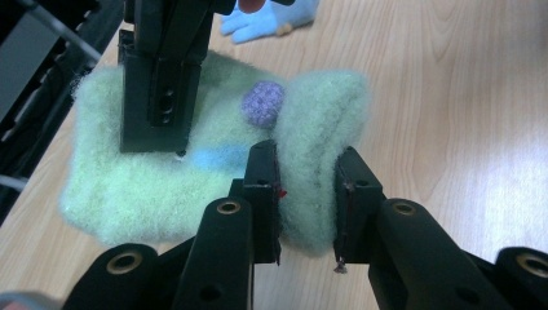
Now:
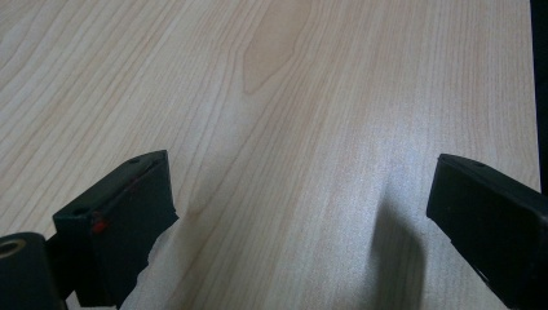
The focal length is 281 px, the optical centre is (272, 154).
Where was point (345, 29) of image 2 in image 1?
[481, 133]
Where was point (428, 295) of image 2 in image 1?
out of view
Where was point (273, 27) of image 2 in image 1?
[426, 142]
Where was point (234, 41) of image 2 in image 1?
[402, 159]
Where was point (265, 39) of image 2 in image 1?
[423, 153]
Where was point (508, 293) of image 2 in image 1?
on the gripper
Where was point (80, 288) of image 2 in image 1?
on the gripper
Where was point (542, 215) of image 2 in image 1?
on the gripper
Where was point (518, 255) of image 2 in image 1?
on the gripper
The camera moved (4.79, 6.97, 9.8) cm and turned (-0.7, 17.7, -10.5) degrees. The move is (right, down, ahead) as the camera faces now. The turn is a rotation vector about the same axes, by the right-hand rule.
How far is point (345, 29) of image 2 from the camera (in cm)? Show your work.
In image 1: (481, 133)
Lens distortion: small
Without the rotation = (481, 133) rotated by (0.7, -17.7, 10.5) degrees = (369, 158)
Disparity in y = 158 - 29 = 129 px
Pixels from centre = 158 - 154 = 4 px
Depth = (focal length * move down - pixels from centre * move ahead) / disparity = (281 * 6.97 - 4 * 9.8) / 129 = (1958.57 - 39.2) / 129 = 1919.37 / 129 = 14.9 cm
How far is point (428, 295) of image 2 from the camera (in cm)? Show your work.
In image 1: out of view, so can't triangulate
Depth ~ 9.2 cm
